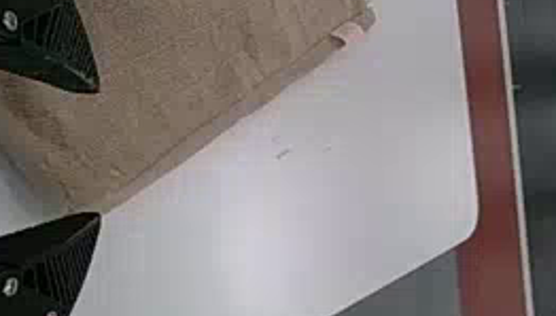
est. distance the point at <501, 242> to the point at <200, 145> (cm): 279
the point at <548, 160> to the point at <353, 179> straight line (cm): 343
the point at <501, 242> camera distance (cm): 270
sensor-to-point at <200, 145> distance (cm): 30
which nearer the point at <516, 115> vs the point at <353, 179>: point at <353, 179>
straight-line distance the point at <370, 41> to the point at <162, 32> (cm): 22
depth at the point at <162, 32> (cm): 29
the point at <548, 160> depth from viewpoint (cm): 330
